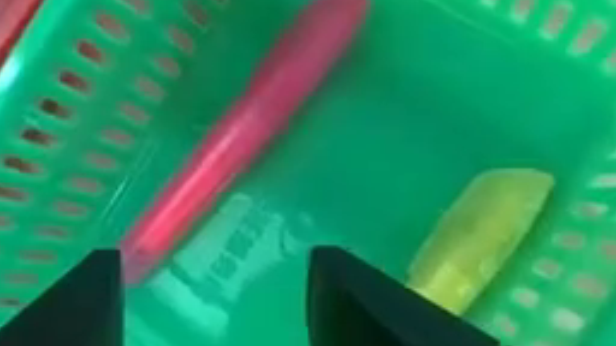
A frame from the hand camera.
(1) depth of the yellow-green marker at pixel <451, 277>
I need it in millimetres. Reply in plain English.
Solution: The depth is 174 millimetres.
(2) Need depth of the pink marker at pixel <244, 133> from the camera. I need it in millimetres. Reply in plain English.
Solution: Somewhere near 181 millimetres.
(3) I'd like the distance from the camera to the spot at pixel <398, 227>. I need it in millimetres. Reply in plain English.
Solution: I'd say 185 millimetres.
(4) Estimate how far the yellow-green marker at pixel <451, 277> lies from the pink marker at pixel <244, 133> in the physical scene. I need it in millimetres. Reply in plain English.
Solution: The distance is about 54 millimetres.
